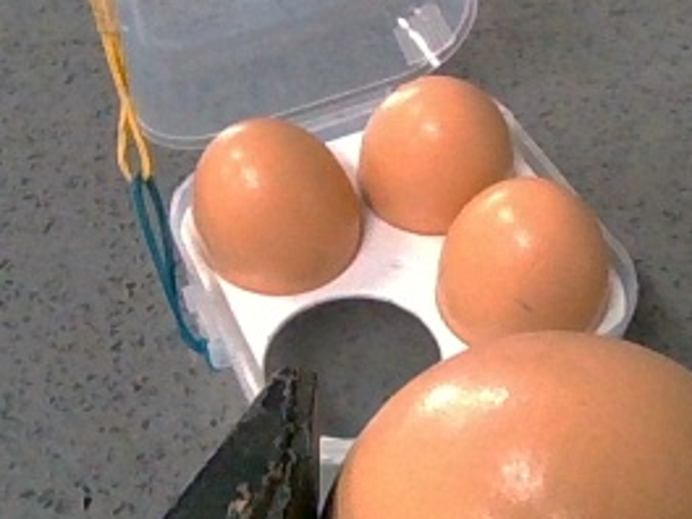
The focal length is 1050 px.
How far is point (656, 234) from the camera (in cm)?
32.4
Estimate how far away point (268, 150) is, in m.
0.26
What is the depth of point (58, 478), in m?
0.26
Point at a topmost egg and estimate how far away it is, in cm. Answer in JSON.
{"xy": [439, 140], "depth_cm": 26.9}
